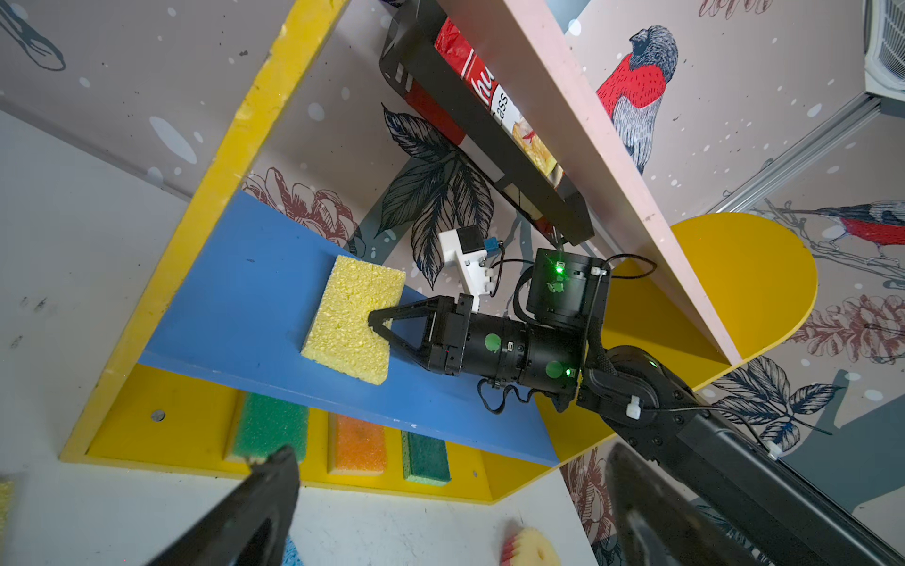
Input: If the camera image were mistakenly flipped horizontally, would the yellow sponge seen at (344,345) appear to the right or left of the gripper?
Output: right
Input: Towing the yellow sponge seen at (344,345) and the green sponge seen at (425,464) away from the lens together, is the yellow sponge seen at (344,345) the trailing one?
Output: yes
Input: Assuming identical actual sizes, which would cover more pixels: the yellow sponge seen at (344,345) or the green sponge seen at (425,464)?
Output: the yellow sponge
